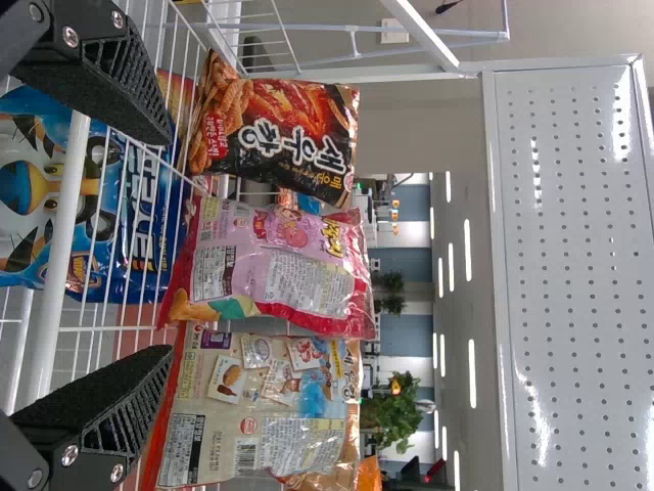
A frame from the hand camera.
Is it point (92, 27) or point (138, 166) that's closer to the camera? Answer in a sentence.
I'd say point (92, 27).

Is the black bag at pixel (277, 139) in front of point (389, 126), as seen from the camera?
yes

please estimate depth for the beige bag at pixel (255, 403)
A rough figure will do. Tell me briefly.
About 38 centimetres from the camera.

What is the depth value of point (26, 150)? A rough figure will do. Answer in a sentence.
It's about 42 centimetres away.

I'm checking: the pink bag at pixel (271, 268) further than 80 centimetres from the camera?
no

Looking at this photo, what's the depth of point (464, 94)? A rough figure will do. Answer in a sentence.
It's about 163 centimetres away.

